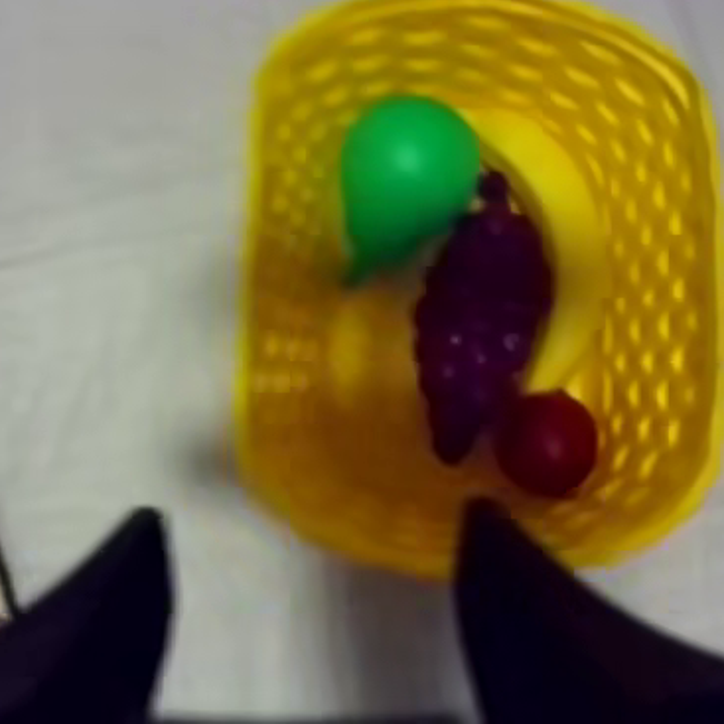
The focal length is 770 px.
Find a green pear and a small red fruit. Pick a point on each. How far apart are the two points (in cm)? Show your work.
Green pear: pixel (405, 170), depth ≈ 30.2 cm
Small red fruit: pixel (549, 440), depth ≈ 32.1 cm
Gap across the image ≈ 12.8 cm
Depth gap = 32.1 - 30.2 = 1.9 cm
Total distance = √(gap across the image² + depth gap²) = √(12.8² + 1.9²) = 12.9 cm
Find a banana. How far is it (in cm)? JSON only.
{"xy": [571, 241], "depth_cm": 33.1}
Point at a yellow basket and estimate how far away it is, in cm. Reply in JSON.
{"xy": [289, 318], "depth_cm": 30.1}
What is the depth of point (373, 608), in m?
0.35
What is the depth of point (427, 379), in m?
0.32
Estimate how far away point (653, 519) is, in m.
0.26
